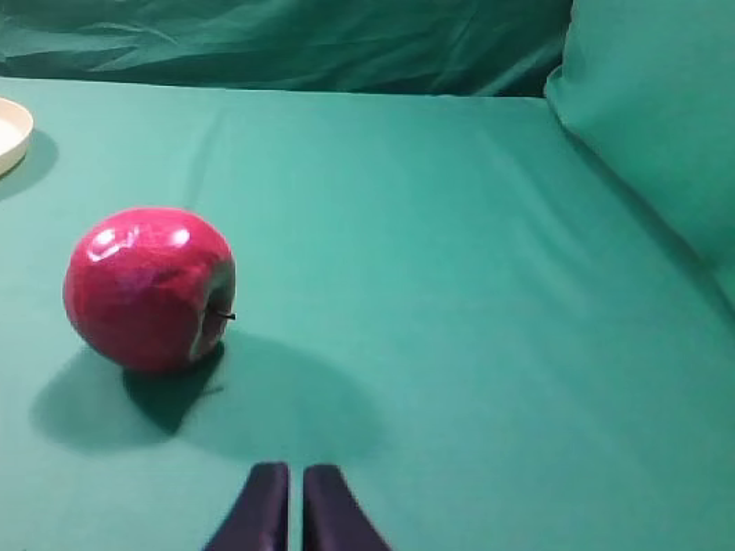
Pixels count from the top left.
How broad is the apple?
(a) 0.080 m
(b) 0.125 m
a

